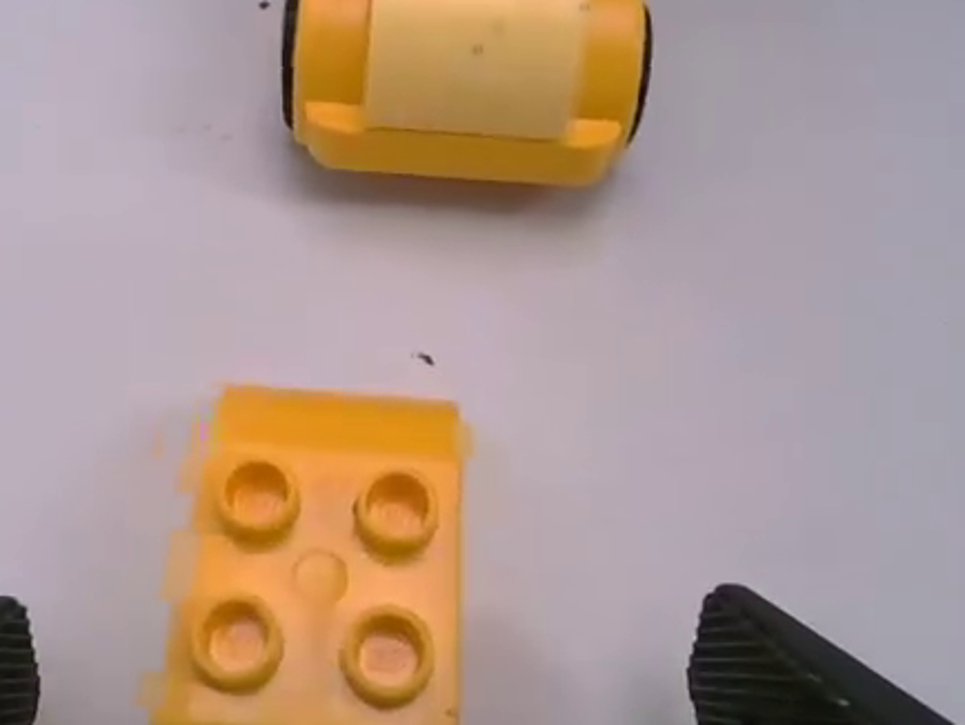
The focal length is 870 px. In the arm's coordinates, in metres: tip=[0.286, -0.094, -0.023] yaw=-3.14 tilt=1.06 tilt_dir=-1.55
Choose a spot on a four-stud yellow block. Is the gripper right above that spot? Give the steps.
Four-stud yellow block: at (316, 617)
Where the gripper would land: (365, 639)
Offset right in the picture: about -0.005 m
Offset up in the picture: about 0.001 m
Picture right, in the arm's axes = (cos(yaw), sin(yaw)) = (cos(-3.14), sin(-3.14)) = (-1.000, -0.002)
Picture up, in the arm's axes = (-sin(yaw), cos(yaw)) = (0.002, -1.000)
Move = offset right * picture right + offset up * picture up = -0.005 * (-1.000, -0.002) + 0.001 * (0.002, -1.000) = (0.005, -0.001) m
Target = tip + move = (0.286, -0.094) + (0.005, -0.001) = (0.291, -0.095) m
Distance to move = sqrt(0.005^2 + (-0.001)^2) = 0.005 m
Lined up (within 0.02 m)? 0.005 < 0.02, so yes
